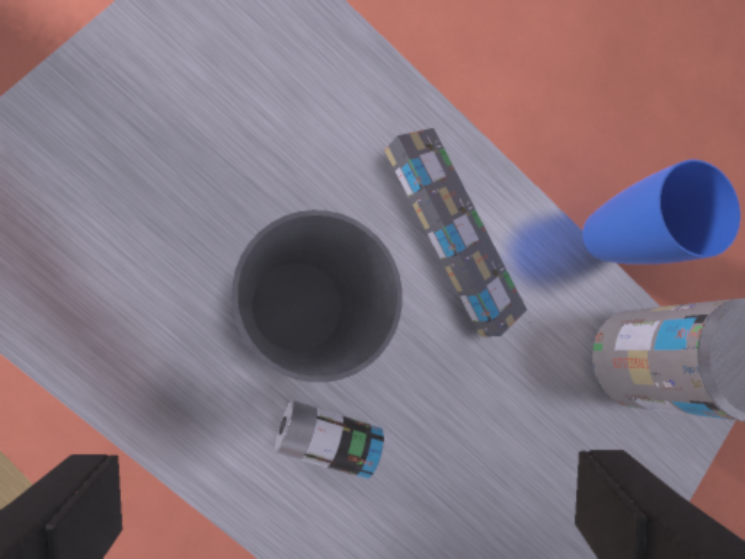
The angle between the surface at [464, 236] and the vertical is 55 degrees.
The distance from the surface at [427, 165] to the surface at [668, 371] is 205 mm.
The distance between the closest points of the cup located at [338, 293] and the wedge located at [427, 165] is 70 mm.
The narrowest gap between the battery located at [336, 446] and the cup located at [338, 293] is 24 mm.
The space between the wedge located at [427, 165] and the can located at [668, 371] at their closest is 58 mm.
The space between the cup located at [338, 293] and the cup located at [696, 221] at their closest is 171 mm.
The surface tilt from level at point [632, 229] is 86 degrees.
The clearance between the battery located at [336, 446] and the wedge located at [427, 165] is 99 mm.
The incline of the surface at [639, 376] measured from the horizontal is 90 degrees.
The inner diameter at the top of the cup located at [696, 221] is 60 mm.
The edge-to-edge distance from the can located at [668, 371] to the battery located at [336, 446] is 173 mm.
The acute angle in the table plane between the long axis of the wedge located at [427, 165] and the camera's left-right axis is 61 degrees.
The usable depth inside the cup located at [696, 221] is 86 mm.
